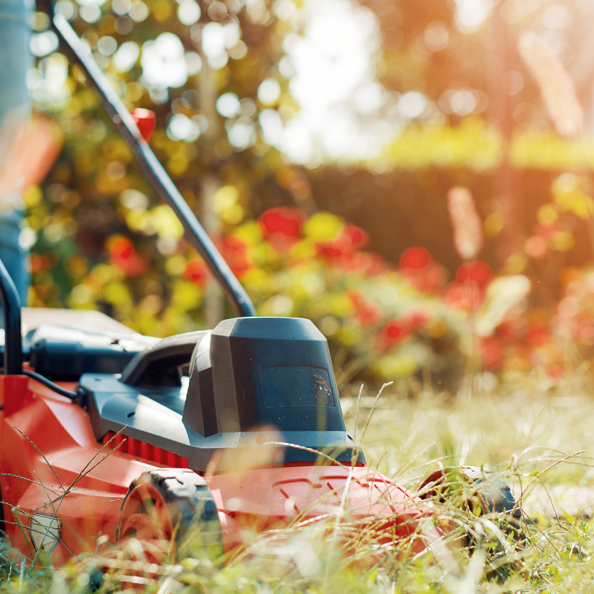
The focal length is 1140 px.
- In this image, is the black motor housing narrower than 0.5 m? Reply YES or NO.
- YES
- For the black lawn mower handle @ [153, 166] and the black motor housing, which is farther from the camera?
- The black lawn mower handle, it's more distant.
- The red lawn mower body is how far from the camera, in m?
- It's roughly 1.64 m from the lens.
